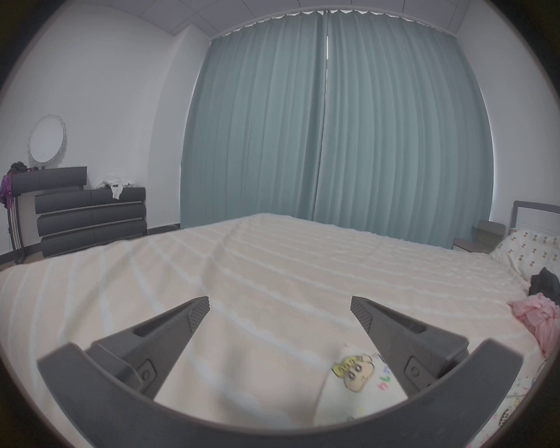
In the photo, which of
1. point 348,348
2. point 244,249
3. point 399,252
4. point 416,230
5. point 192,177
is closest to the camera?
point 348,348

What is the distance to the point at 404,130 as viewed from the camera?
2.672 ft

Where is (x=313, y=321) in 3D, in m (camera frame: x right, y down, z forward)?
(0.049, 0.138, 0.187)

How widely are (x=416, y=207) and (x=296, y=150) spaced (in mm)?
1031

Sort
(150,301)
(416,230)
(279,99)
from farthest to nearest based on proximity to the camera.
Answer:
1. (279,99)
2. (416,230)
3. (150,301)

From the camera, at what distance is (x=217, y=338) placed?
0.466 ft

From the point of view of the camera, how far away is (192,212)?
168.9 centimetres

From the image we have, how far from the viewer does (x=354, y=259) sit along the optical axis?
420mm

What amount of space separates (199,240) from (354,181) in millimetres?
1062

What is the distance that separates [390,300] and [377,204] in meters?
0.961

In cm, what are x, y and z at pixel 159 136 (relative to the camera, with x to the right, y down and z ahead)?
(-136.5, -98.9, 128.5)

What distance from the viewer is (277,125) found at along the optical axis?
1.156 metres

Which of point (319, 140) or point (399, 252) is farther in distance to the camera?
point (319, 140)

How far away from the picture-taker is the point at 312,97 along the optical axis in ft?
3.308

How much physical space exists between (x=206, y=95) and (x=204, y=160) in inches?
34.49

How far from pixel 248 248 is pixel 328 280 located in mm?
235

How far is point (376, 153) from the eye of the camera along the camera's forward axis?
93.4 cm

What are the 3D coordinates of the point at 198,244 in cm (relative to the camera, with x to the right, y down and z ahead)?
(-23.1, 6.1, 40.1)

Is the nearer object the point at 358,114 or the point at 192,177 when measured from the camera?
the point at 358,114

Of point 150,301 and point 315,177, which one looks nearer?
point 150,301

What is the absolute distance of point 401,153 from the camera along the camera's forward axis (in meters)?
0.863

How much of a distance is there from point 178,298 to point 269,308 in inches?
5.50

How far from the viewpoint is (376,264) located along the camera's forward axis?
1.286 feet
